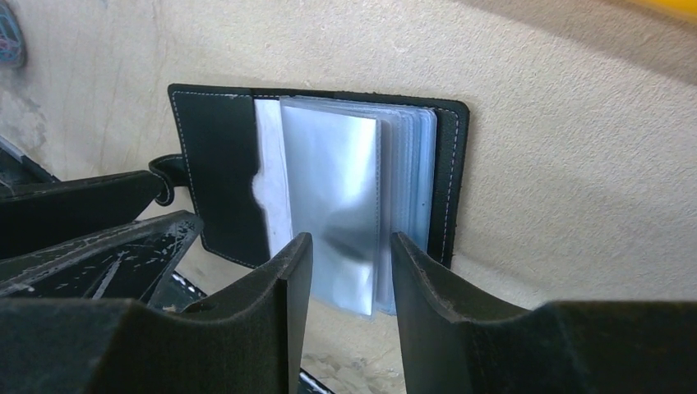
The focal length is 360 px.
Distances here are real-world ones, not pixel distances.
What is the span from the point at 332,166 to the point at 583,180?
9.2cm

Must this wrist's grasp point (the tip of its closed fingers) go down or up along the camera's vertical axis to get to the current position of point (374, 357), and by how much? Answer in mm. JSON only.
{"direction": "down", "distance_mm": 74}

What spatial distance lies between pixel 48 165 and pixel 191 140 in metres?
0.220

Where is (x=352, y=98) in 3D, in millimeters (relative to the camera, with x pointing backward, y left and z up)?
(-150, 1, 44)

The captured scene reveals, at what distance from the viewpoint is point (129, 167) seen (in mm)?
255

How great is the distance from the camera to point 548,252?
0.451 feet

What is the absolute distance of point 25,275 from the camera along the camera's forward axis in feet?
0.383

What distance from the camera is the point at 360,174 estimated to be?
0.142 metres

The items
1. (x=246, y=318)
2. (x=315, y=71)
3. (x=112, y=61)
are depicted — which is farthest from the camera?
(x=112, y=61)

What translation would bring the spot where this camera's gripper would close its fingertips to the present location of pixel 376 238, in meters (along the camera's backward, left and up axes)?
(-0.003, -0.011, 0.000)

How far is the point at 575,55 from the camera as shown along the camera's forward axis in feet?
0.364

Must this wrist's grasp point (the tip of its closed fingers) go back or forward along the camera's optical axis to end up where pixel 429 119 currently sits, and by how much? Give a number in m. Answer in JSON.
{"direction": "back", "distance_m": 0.019}

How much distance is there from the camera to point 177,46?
0.620 feet

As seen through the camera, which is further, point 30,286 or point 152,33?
point 152,33

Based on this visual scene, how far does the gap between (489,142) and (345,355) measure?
15.4cm

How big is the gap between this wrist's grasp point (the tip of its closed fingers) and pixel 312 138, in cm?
4.5

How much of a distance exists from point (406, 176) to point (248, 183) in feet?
0.302

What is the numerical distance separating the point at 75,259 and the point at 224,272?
12.3 centimetres

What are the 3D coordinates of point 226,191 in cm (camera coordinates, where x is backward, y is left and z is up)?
(-20.1, 7.3, 0.6)

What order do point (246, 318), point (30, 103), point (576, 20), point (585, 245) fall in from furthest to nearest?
point (30, 103), point (585, 245), point (576, 20), point (246, 318)

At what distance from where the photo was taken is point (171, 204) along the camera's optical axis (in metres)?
0.246

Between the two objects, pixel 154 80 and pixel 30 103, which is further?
pixel 30 103

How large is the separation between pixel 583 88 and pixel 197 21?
0.173m

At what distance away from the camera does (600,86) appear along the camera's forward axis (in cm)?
11.1

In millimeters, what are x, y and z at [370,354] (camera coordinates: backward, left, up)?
(-207, -9, -88)

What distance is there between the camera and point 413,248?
0.121 meters

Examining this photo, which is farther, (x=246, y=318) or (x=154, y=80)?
(x=154, y=80)
